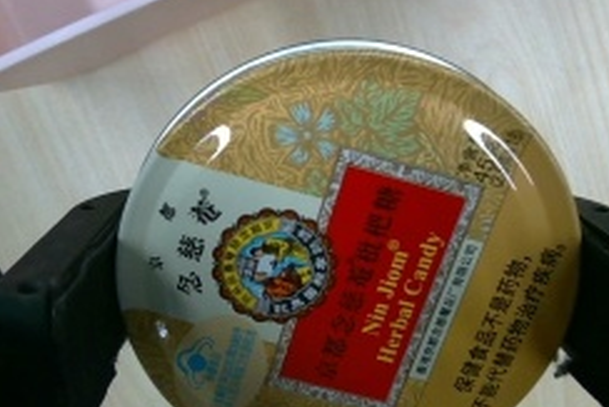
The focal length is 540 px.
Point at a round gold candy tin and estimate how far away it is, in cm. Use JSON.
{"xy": [350, 238], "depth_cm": 7.0}
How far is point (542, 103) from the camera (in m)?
0.259
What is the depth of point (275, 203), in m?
0.069
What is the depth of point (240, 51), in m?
0.246
